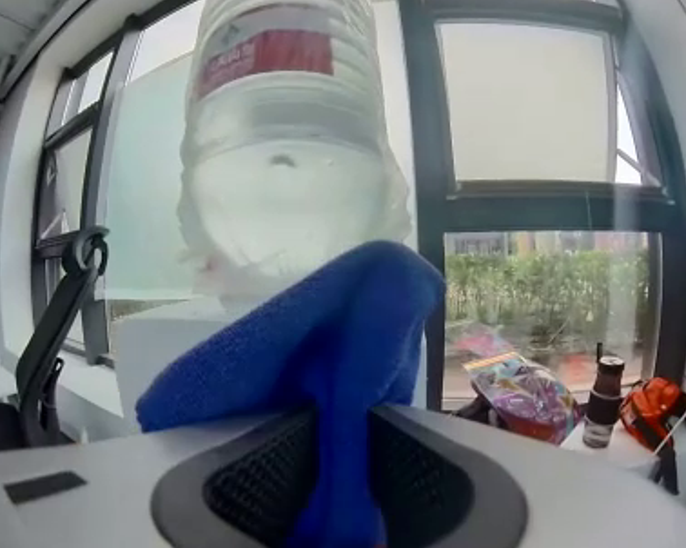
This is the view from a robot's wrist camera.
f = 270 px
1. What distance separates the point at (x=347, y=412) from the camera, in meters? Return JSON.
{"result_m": 0.094}
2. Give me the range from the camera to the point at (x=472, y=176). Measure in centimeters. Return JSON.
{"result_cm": 78.2}
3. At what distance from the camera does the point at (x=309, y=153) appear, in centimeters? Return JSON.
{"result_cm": 23.1}
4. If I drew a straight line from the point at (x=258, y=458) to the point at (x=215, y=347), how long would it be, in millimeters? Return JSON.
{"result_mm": 41}
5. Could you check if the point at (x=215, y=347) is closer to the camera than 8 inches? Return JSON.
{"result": true}
